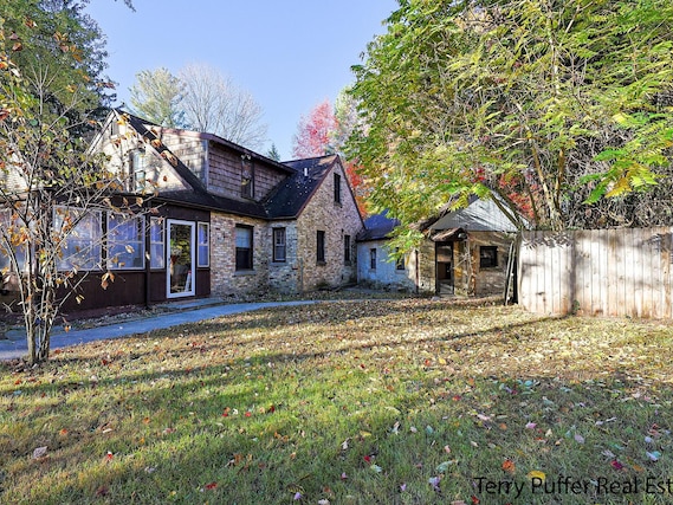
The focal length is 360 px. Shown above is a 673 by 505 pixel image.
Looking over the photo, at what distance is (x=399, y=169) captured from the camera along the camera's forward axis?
8.65m

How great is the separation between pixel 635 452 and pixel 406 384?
1.90 metres

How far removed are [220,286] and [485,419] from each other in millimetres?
10562

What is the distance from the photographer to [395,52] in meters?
7.49

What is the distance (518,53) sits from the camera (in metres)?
6.19

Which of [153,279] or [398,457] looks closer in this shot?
[398,457]

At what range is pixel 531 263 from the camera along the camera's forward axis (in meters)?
8.78

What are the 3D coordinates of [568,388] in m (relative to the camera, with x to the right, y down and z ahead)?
(2.38, 1.40, 3.75)

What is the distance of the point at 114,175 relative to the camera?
474 centimetres

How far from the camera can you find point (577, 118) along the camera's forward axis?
5.45m

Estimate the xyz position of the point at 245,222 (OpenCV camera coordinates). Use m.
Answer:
(-3.40, -1.10, 13.52)

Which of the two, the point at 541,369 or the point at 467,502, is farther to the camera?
the point at 541,369

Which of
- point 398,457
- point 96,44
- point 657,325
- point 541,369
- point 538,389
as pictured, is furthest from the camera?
point 96,44

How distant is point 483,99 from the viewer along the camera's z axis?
24.9 feet

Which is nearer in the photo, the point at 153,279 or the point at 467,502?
the point at 467,502

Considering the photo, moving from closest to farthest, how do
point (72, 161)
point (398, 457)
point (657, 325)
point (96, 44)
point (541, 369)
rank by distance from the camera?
point (398, 457), point (541, 369), point (72, 161), point (657, 325), point (96, 44)

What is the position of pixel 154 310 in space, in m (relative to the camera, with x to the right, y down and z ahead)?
(-4.75, 1.51, 9.43)

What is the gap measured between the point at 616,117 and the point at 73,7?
61.7ft

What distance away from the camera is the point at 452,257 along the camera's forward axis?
14.9m

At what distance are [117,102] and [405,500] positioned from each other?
26696 millimetres

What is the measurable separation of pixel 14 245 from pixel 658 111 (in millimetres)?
9791

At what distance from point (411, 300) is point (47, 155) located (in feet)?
33.1

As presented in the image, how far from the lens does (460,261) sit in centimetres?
1446
